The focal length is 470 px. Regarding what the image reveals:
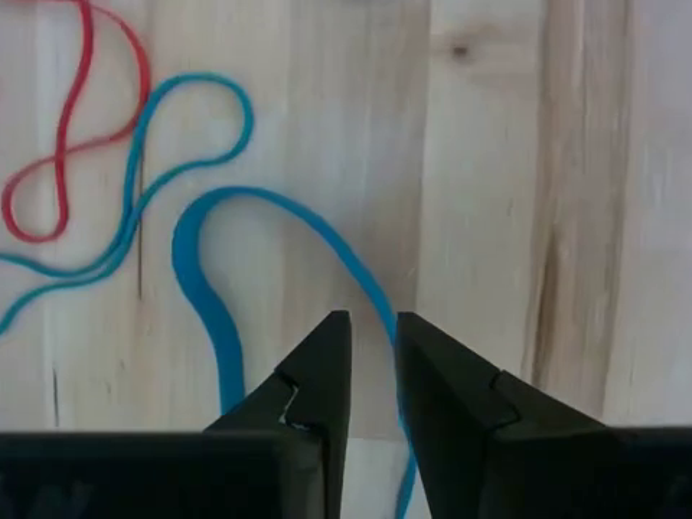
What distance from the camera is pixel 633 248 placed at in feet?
0.452

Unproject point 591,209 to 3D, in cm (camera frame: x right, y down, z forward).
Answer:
(7.2, -1.5, 13.8)

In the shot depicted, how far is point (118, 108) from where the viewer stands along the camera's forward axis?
0.155 m

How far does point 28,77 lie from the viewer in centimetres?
15.9

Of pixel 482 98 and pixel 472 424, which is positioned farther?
pixel 482 98

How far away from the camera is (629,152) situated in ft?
0.445

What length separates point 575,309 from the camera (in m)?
0.141

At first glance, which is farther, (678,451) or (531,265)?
(531,265)

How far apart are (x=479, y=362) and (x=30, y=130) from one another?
0.167m

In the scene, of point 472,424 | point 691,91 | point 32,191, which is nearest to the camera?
point 472,424

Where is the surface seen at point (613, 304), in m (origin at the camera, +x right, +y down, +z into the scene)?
(0.079, 0.013, 0.140)

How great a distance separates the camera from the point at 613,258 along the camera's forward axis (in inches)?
5.46

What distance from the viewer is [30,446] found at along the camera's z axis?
3.4 cm

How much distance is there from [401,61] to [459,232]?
2.16 inches

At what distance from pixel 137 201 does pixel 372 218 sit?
80mm

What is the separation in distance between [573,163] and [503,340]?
56mm

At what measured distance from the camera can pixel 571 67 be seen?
13.6 cm
